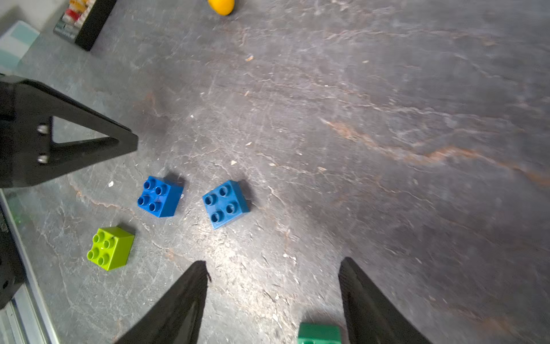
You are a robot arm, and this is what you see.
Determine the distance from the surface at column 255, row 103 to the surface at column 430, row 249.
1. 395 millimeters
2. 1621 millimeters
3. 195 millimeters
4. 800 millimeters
3.

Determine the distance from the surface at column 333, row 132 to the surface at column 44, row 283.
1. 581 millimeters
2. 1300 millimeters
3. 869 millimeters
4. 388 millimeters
4.

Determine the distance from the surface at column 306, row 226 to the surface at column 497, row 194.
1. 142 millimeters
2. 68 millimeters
1.

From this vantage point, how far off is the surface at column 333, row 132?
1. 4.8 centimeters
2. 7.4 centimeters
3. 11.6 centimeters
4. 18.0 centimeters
4.

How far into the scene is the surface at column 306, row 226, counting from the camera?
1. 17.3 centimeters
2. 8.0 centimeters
1.

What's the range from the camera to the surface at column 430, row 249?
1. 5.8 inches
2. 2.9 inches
1.

